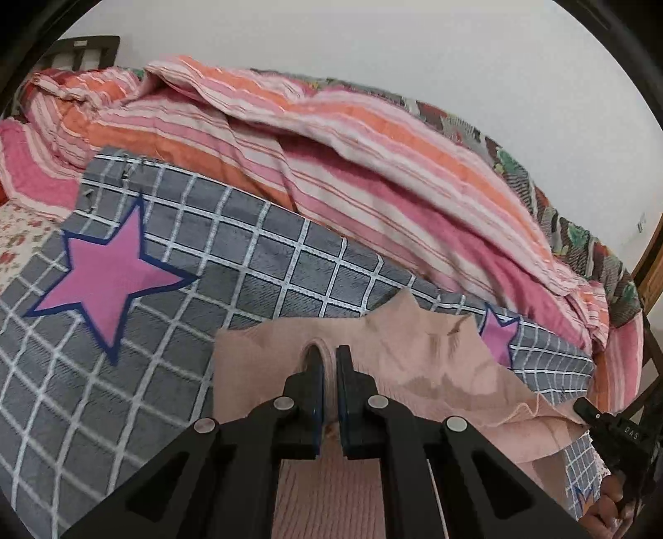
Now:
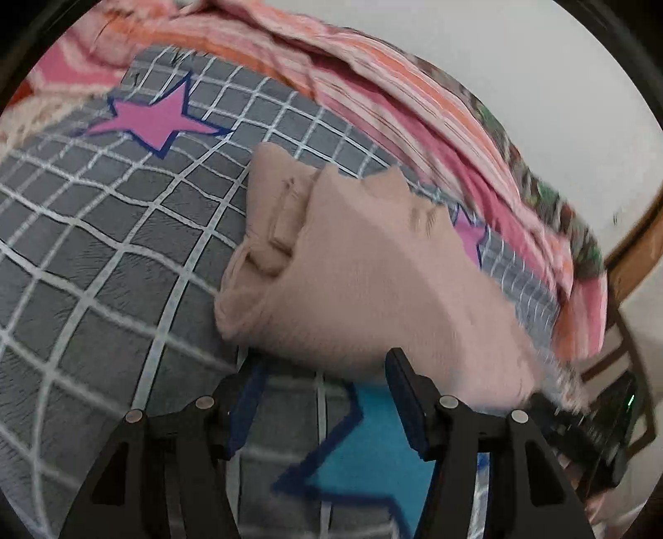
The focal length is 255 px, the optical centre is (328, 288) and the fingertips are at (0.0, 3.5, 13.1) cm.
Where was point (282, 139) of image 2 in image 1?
[259, 281]
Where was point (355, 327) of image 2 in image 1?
out of view
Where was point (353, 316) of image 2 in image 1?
out of view
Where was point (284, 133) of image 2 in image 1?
[260, 271]
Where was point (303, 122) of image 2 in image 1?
[282, 251]
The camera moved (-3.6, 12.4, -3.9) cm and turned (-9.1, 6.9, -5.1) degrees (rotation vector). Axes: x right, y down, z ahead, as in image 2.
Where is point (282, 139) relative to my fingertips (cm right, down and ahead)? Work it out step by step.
Same point in image 1: (259, 281)
Lens distortion: too large to triangulate
Depth ≈ 25.9 cm
Right of the camera ≈ -5.4 cm
Down from the camera ≈ -17.4 cm
From the fingertips = (right, down, depth) - fingertips = (-5.4, -17.4, 25.9) - (0.0, 3.5, 13.1) = (-5.4, -20.9, 12.8) cm
If I closed now, would that point be between the fingertips? no
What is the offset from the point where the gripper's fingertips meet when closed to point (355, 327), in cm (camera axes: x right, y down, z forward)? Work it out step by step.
Same point in image 1: out of view, so can't triangulate
Depth ≈ 11.9 cm
Right of the camera = (x - centre x) × depth / focal length = (355 - 328) × 11.9 / 255 = 1.3 cm
Down from the camera = (y - centre y) × depth / focal length = (327 - 288) × 11.9 / 255 = 1.8 cm
From the fingertips = (right, down, depth) - fingertips = (1.3, 1.8, 11.9) - (0.0, 3.5, 13.1) = (1.3, -1.7, -1.2) cm
If I closed now, would that point be between the fingertips? no
